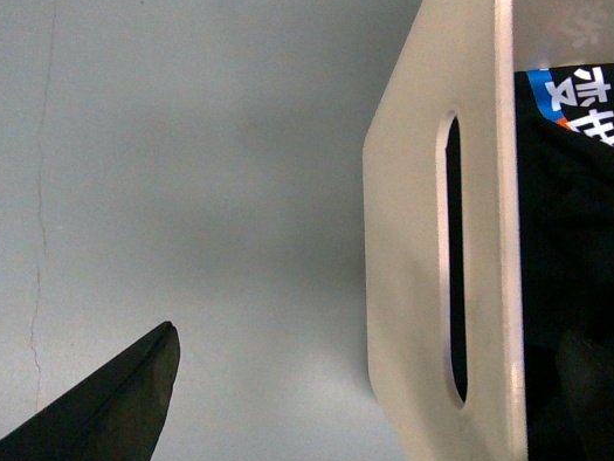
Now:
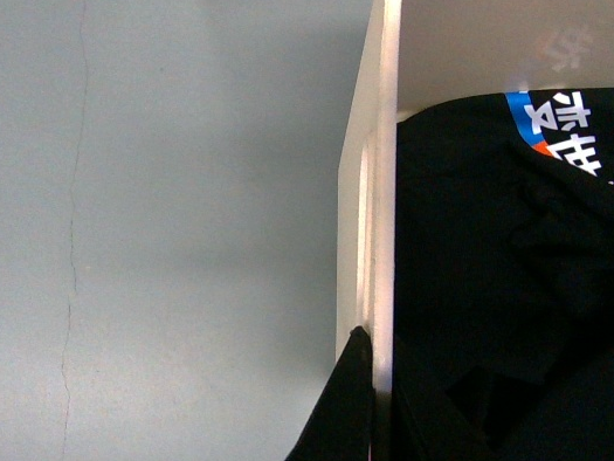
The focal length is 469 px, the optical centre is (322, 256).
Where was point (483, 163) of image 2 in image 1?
hidden
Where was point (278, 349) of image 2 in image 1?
[279, 321]
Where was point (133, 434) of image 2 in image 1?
hidden
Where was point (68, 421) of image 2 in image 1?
[38, 400]
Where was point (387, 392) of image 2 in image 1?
on the gripper
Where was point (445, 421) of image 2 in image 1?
on the gripper
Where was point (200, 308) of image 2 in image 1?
[190, 274]
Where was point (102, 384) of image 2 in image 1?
[77, 358]
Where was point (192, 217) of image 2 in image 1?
[182, 170]
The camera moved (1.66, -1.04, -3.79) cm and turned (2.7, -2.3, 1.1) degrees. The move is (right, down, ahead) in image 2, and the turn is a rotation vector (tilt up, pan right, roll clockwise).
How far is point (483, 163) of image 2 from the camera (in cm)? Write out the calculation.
Same point in image 1: hidden, so can't triangulate
Depth by eye: about 28.5 cm
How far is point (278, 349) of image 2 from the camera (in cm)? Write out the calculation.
Same point in image 1: (279, 321)
Lens distortion: small
Without the rotation = (279, 321) rotated by (-2.7, 2.3, -1.1) degrees = (299, 344)
Shift in x = 299 - 278 = 21 px
Pixels from centre = 299 - 322 = -23 px
Depth = (focal length * move right - pixels from centre * move ahead) / shift = (469 * 1.66 - (-23) * (-3.79)) / 21 = (778.54 - 87.17) / 21 = 691.37 / 21 = 32.9 cm
